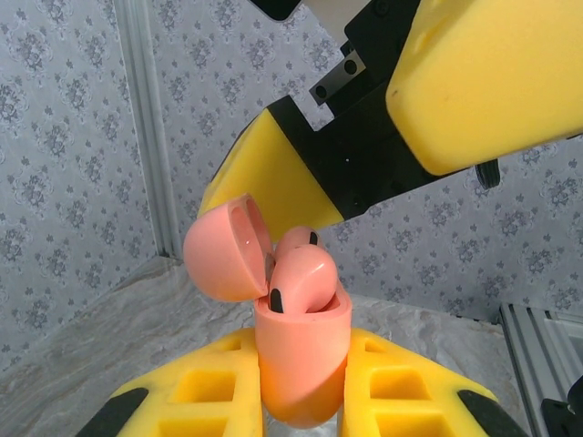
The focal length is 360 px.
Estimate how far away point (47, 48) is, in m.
0.54
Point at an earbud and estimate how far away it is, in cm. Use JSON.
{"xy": [304, 279], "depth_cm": 7.5}
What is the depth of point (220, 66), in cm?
66.0
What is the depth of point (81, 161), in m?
0.62
